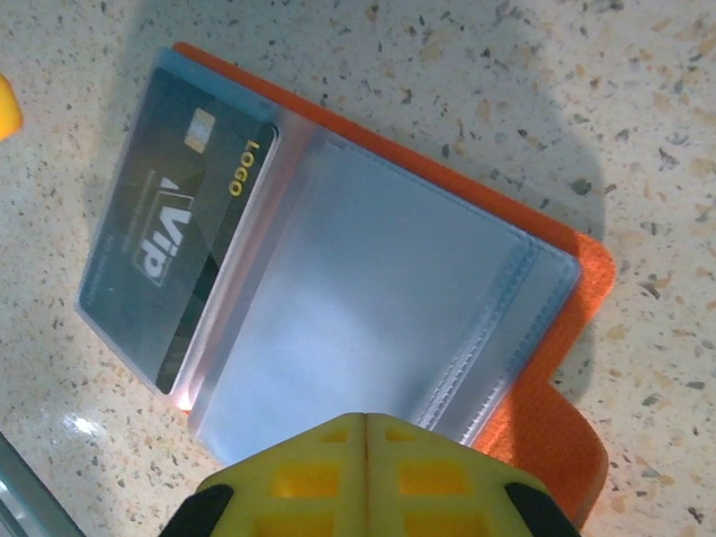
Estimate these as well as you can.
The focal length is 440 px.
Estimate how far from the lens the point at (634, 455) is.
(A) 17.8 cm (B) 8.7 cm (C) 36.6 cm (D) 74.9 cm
B
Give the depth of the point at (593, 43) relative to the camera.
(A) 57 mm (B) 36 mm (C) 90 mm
C
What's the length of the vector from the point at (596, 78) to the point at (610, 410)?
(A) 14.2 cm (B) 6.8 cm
B
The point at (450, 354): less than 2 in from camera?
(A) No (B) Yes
A
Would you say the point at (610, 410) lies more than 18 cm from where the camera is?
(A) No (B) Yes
A
